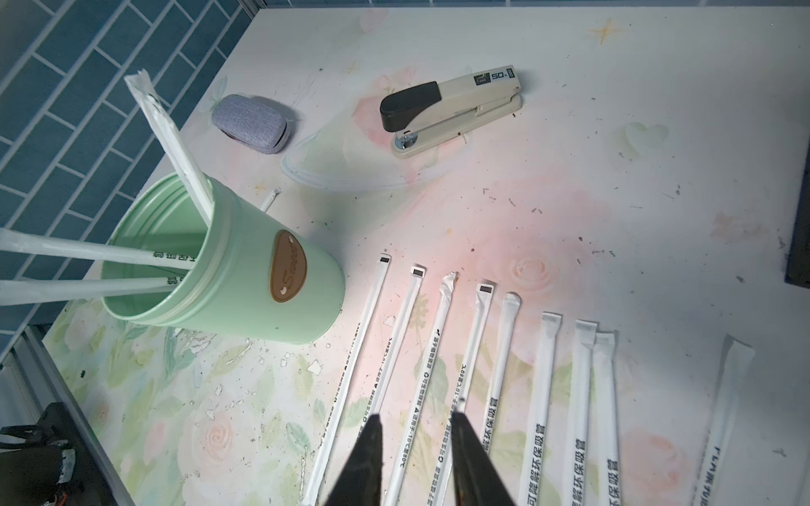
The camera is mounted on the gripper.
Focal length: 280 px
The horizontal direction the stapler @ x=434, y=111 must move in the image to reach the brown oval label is left.
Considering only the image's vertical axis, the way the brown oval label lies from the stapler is down.
